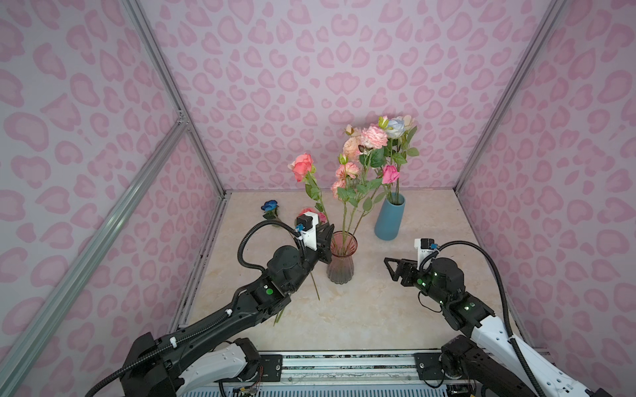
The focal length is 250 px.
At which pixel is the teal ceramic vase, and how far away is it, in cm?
(387, 228), 103.9 cm
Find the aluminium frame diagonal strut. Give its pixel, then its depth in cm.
(154, 161), 77.2 cm
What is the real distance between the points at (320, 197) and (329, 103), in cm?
42.3
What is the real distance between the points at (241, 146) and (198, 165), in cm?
21.1
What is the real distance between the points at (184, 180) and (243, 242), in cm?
67.8
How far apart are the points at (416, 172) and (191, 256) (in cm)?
107.7
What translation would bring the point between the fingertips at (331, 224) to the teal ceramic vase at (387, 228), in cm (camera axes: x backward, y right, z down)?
-34.3, 24.1, 3.4
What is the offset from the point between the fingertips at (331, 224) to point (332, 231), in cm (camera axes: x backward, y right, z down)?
1.2, 0.3, 1.7
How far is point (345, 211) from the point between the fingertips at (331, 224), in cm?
9.5
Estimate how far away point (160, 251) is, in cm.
84.4
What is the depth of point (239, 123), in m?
0.998
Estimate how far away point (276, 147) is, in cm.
108.4
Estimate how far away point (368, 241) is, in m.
1.052
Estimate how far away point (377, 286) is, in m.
0.914
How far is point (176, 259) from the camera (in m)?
0.923
